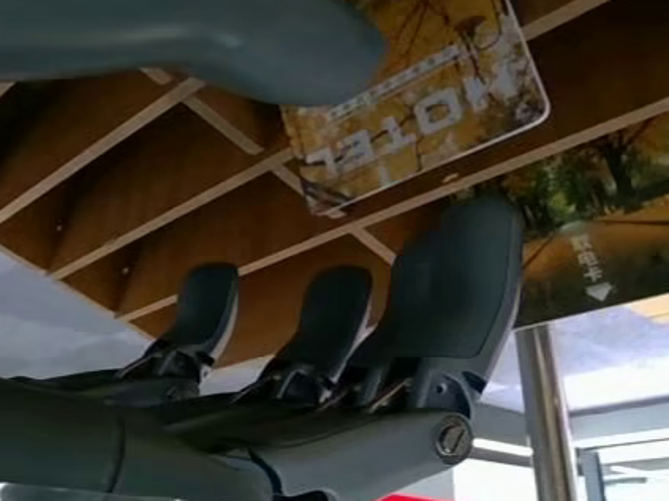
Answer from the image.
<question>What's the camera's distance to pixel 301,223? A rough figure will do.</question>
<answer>192 millimeters.</answer>
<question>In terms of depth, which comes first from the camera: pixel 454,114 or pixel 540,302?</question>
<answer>Pixel 454,114.</answer>
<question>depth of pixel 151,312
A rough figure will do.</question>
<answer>232 millimeters.</answer>
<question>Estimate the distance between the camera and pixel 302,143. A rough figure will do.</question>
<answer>155 millimeters.</answer>
